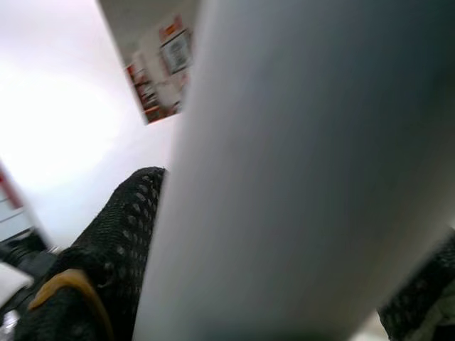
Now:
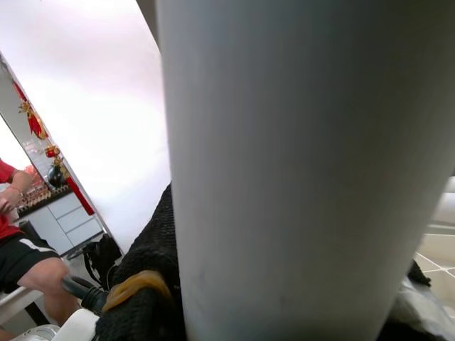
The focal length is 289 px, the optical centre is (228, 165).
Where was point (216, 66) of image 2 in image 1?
out of view
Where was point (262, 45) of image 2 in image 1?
out of view
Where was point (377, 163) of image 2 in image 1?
out of view
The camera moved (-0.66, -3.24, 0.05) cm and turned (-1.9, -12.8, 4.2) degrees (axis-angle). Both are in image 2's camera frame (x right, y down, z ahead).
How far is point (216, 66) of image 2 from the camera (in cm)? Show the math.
Match in image 1: out of view, so can't triangulate
Depth ~ 3.9 cm
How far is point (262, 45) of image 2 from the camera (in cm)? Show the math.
Match in image 1: out of view, so can't triangulate
Depth ~ 3.6 cm
